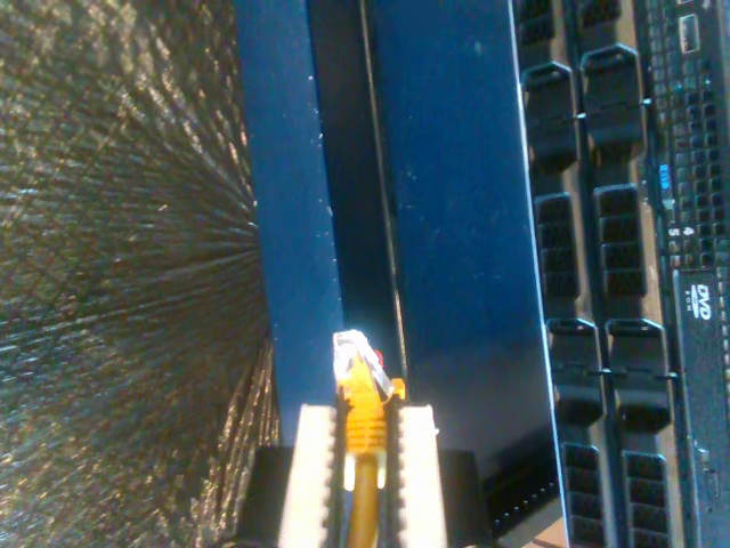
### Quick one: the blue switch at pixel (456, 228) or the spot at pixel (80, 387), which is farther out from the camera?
The blue switch at pixel (456, 228)

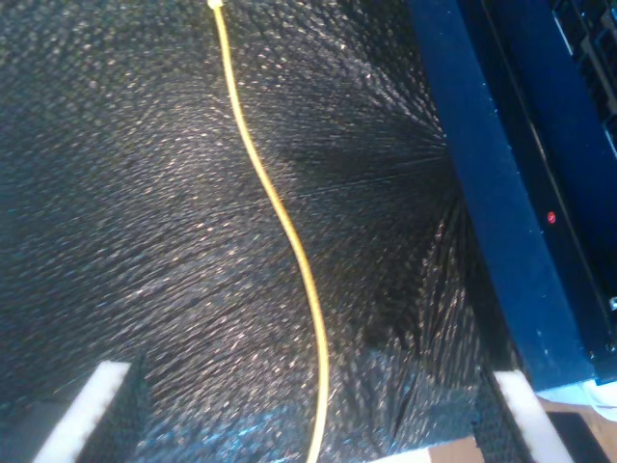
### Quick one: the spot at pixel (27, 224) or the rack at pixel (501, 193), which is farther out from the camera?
The rack at pixel (501, 193)

